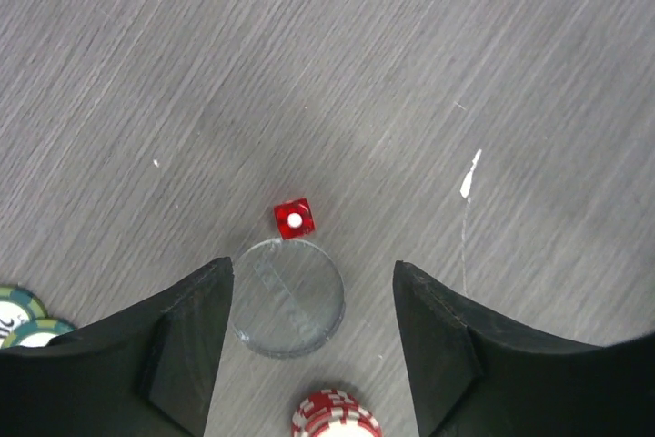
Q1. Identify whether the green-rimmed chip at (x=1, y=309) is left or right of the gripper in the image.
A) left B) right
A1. A)

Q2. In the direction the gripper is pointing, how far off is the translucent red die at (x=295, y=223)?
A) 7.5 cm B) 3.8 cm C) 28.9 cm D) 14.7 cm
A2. B)

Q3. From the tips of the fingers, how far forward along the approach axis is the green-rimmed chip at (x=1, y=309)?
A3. 0.9 cm

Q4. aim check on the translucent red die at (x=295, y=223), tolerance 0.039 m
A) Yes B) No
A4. A)

